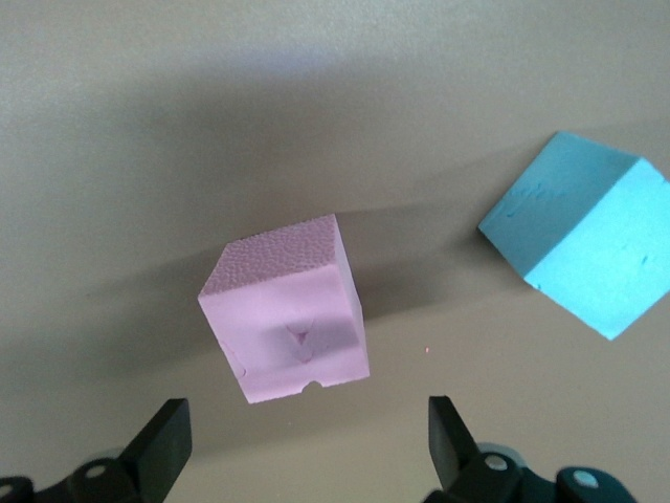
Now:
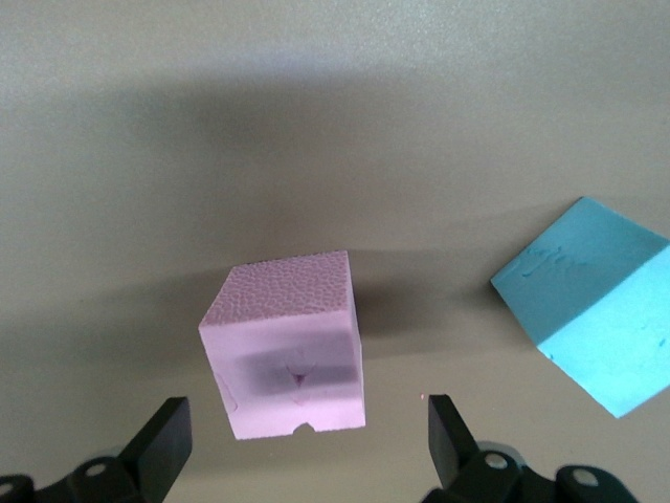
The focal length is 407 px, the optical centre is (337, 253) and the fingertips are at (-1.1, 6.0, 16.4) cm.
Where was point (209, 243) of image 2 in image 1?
[203, 224]
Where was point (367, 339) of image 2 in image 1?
[366, 299]
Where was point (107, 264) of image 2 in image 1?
[107, 256]
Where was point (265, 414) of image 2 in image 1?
[273, 376]
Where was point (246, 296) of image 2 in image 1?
[241, 265]
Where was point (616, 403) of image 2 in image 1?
[607, 325]
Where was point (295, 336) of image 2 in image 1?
[291, 295]
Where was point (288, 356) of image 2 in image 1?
[286, 316]
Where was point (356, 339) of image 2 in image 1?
[351, 291]
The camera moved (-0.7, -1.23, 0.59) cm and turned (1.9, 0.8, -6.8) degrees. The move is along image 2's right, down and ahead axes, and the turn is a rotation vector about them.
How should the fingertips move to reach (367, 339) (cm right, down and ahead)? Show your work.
In image 1: (366, 299)
Lens distortion: small
Without the rotation = (366, 299) rotated by (-1.9, -0.8, 6.8) degrees = (354, 315)
Parallax in y = 315 − 339 = -24 px
Pixels from centre = 315 − 253 = 62 px
Depth = (focal length × move down − pixels from centre × move ahead) / parallax = (407 × (-1.23) − 62 × 0.59) / (-24) = (-500.61 − 36.58) / (-24) = -537.19 / (-24) = 22.4 cm
Right of the camera = (x − centre x) × depth / focal length = (367 − 337) × 22.4 / 407 = 1.7 cm
Down from the camera = (y − centre y) × depth / focal length = (339 − 253) × 22.4 / 407 = 4.7 cm
Offset = (right, down, depth) − fingertips = (1.7, 4.7, 22.4) − (-1.1, 6.0, 16.4) = (2.8, -1.3, 6.0) cm
Between the fingers? no
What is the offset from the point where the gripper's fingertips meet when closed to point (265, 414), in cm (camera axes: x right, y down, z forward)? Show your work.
In image 1: (273, 376)
Lens distortion: small
Without the rotation = (273, 376) rotated by (-1.9, -0.8, 6.8) degrees = (251, 382)
Parallax in y = 382 − 414 = -32 px
Pixels from centre = 382 − 253 = 129 px
Depth = (focal length × move down − pixels from centre × move ahead) / parallax = (407 × (-1.23) − 129 × 0.59) / (-32) = (-500.61 − 76.11) / (-32) = -576.72 / (-32) = 18.0 cm
Right of the camera = (x − centre x) × depth / focal length = (265 − 337) × 18.0 / 407 = -3.2 cm
Down from the camera = (y − centre y) × depth / focal length = (414 − 253) × 18.0 / 407 = 7.1 cm
Offset = (right, down, depth) − fingertips = (-3.2, 7.1, 18.0) − (-1.1, 6.0, 16.4) = (-2.1, 1.1, 1.6) cm
Between the fingers? maybe
